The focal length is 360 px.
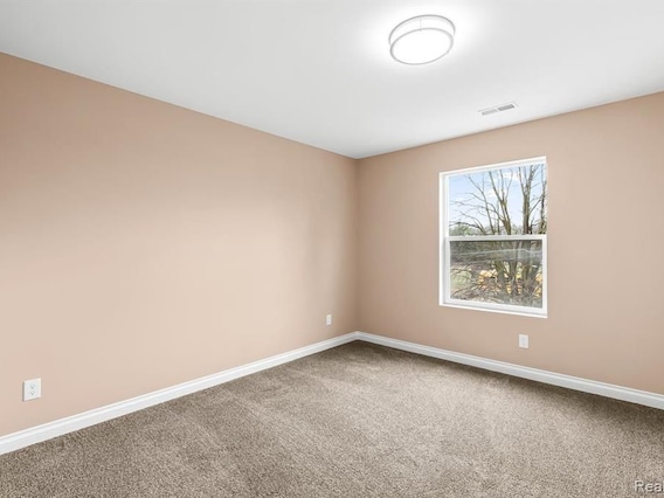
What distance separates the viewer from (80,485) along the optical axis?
189 cm

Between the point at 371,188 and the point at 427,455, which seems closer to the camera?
the point at 427,455

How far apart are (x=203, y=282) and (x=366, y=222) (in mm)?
2273

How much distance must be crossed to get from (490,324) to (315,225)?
2176 mm

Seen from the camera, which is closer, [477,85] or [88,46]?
[88,46]

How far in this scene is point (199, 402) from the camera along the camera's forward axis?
288 centimetres

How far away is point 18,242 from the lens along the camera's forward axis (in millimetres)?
2252

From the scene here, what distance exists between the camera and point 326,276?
4.40 m

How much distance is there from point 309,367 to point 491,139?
2956 mm

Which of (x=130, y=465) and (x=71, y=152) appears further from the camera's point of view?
(x=71, y=152)

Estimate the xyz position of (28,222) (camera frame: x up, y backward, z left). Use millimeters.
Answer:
(166, -2289, 1919)

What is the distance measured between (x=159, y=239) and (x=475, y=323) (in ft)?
10.2

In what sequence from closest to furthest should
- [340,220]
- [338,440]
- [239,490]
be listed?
[239,490] → [338,440] → [340,220]

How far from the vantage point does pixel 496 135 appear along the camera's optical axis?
3567 mm

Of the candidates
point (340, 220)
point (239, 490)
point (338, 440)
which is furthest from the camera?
point (340, 220)

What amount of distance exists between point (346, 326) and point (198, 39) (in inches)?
140

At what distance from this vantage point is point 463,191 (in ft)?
13.0

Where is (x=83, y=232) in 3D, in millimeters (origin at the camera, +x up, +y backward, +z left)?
(118, -2512, 1726)

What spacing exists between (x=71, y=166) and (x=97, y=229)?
1.48ft

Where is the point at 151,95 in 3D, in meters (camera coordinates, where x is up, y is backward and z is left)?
(1.20, -2.83, 1.41)

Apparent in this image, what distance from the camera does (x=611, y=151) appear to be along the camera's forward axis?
2.92m

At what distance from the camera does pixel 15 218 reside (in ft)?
7.36

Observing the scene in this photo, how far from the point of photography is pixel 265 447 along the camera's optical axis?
2243mm
